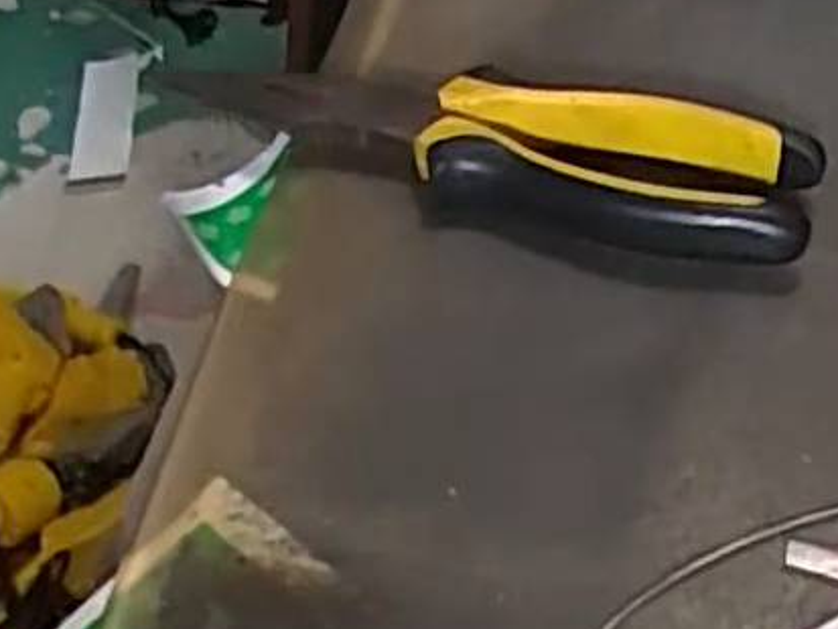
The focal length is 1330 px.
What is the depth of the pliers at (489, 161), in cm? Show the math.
Edges: (154, 72), (803, 203)
True size across the view ≈ 18.1 cm
Size in pixels = √((803 − 154)² + (203 − 72)²) = 662 px
Depth = focal length × true size / size in pixels = 1330 × 18.1 / 662 = 36.4 cm
